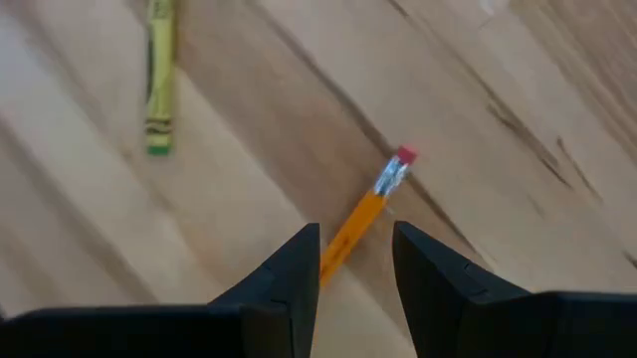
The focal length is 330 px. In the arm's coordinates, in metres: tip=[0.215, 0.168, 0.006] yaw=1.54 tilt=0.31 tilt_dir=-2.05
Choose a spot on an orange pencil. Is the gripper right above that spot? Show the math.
Orange pencil: at (358, 219)
Spot straight below the gripper: (363, 221)
Error right in the picture ≈ -0.002 m
Error up in the picture ≈ 0.001 m
Picture right, in the arm's axes = (cos(yaw), sin(yaw)) = (cos(1.54), sin(1.54)) = (0.031, 1.000)
Picture up, in the arm's axes = (-sin(yaw), cos(yaw)) = (-1.000, 0.031)
Move = error right * picture right + error up * picture up = -0.002 * (0.031, 1.000) + 0.001 * (-1.000, 0.031) = (-0.001, -0.002) m
Goal = tip + move = (0.215, 0.168) + (-0.001, -0.002) = (0.214, 0.166) m
Distance to move = sqrt((-0.001)^2 + (-0.002)^2) = 0.002 m
Lined up (within 0.02 m)? 0.002 < 0.02, so yes
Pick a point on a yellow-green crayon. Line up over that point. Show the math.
Yellow-green crayon: at (158, 80)
Spot straight below the gripper: (363, 221)
Error right in the picture ≈ -0.086 m
Error up in the picture ≈ 0.052 m
Picture right, in the arm's axes = (cos(yaw), sin(yaw)) = (cos(1.54), sin(1.54)) = (0.031, 1.000)
Picture up, in the arm's axes = (-sin(yaw), cos(yaw)) = (-1.000, 0.031)
Move = error right * picture right + error up * picture up = -0.086 * (0.031, 1.000) + 0.052 * (-1.000, 0.031) = (-0.055, -0.084) m
Goal = tip + move = (0.215, 0.168) + (-0.055, -0.084) = (0.160, 0.084) m
Distance to move = sqrt((-0.055)^2 + (-0.084)^2) = 0.100 m
Lined up before the move (within 0.02 m)? 0.100 >= 0.02, so no
